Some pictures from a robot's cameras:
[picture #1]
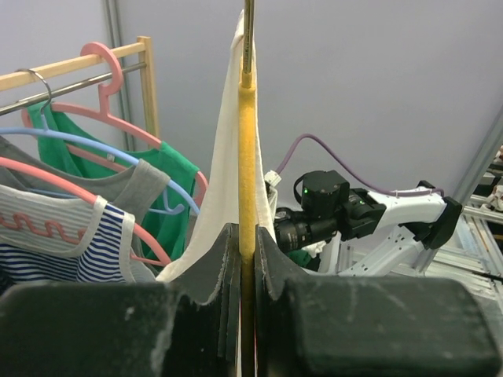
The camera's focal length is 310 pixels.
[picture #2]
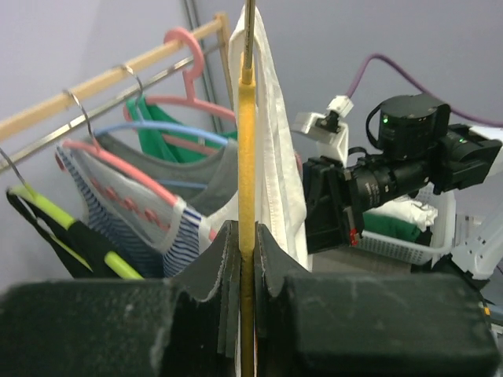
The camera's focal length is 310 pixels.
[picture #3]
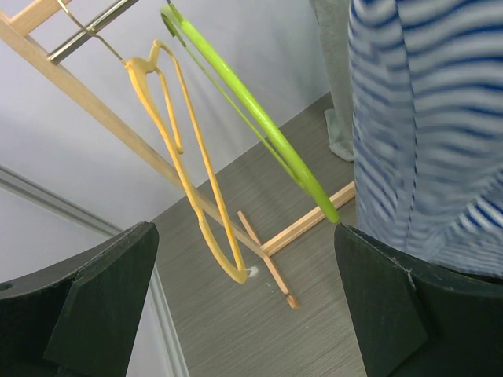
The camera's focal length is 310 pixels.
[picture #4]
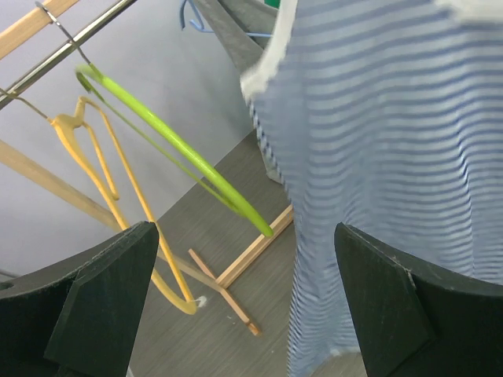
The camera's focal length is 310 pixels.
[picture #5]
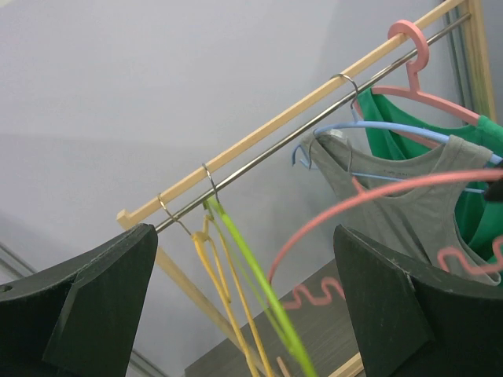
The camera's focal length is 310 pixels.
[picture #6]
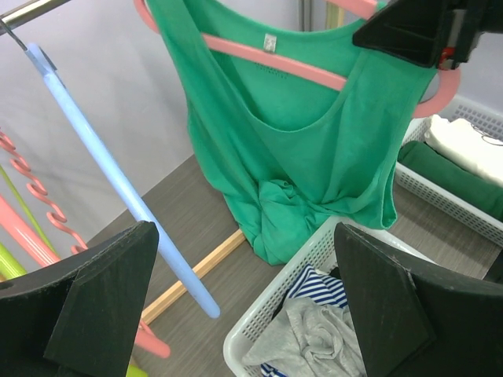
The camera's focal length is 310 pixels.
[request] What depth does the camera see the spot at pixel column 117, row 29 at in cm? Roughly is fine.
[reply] The spot at pixel column 117, row 29 sits about 54 centimetres away.
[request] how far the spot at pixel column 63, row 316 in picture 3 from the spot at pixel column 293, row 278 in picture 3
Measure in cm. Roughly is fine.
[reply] roughly 62 centimetres
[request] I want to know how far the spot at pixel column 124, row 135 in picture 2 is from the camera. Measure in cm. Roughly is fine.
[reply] It's about 78 centimetres away.
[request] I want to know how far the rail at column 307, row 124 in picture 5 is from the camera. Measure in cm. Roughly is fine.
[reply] Approximately 44 centimetres.
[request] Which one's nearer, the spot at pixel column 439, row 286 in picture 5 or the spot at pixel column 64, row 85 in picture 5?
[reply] the spot at pixel column 439, row 286 in picture 5
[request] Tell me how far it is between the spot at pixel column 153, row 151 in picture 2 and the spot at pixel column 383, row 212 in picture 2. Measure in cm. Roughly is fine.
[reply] About 58 centimetres apart.
